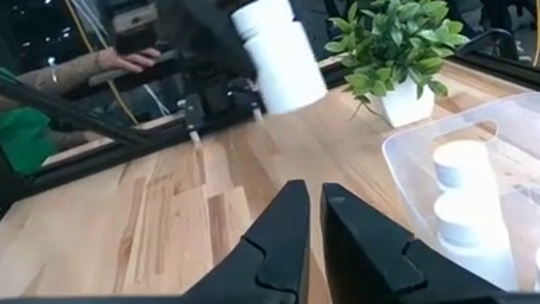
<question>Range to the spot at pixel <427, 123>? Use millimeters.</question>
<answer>538 mm</answer>
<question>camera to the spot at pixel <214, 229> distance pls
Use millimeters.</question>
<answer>479 mm</answer>
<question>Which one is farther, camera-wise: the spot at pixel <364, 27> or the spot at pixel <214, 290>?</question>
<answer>the spot at pixel <364, 27></answer>
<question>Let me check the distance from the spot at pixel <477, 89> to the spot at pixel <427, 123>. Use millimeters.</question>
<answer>99 mm</answer>
